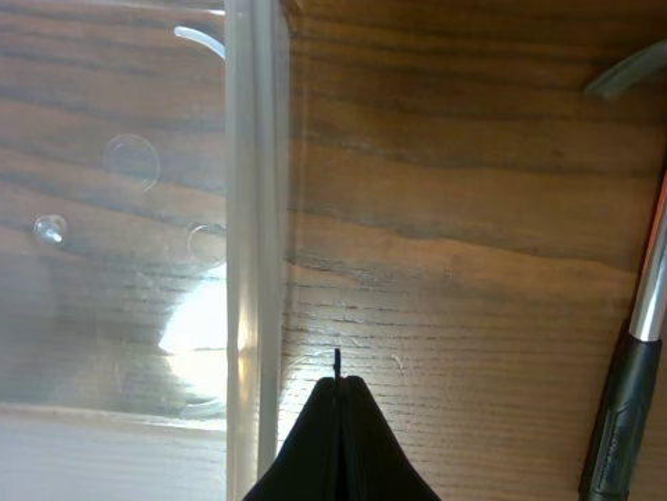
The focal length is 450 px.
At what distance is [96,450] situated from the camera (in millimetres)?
196

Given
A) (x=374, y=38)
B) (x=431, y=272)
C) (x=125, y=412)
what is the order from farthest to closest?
1. (x=125, y=412)
2. (x=431, y=272)
3. (x=374, y=38)

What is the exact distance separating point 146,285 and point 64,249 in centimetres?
3.4

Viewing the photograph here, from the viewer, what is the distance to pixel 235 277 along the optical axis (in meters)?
0.17

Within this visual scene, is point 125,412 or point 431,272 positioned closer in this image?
point 431,272

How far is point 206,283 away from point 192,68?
7.7 centimetres

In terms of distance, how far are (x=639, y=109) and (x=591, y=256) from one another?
0.05m

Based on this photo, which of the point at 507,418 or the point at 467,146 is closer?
the point at 467,146

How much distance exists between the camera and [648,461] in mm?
183

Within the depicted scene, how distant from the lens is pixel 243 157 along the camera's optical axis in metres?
0.16

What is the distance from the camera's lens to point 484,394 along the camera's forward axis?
179 millimetres

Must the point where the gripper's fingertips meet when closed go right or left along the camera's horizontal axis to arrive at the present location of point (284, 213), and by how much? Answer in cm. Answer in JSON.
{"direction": "left", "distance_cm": 1.8}

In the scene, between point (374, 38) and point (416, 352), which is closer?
point (374, 38)

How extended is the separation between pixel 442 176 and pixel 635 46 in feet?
0.24

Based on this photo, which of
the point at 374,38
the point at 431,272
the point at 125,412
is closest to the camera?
the point at 374,38

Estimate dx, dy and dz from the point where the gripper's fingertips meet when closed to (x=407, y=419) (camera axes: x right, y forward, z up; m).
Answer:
(0.030, 0.089, -0.035)

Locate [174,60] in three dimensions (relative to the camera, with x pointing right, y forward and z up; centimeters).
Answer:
(-5.4, 15.2, 6.4)

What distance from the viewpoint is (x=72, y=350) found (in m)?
0.18

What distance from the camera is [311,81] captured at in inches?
5.94

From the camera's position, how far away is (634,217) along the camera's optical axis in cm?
15.7

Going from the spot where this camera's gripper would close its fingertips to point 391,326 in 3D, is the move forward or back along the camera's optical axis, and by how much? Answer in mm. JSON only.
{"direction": "forward", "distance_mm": 78}

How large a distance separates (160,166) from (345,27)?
80 mm

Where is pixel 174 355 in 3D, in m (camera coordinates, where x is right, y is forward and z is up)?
(-0.064, 0.182, -0.042)

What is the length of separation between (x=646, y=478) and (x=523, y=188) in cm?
13.6

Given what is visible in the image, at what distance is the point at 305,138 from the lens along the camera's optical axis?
0.16 meters

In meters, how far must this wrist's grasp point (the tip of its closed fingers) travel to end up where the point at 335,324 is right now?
0.08

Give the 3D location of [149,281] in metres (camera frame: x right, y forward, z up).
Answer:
(-0.071, 0.174, -0.012)
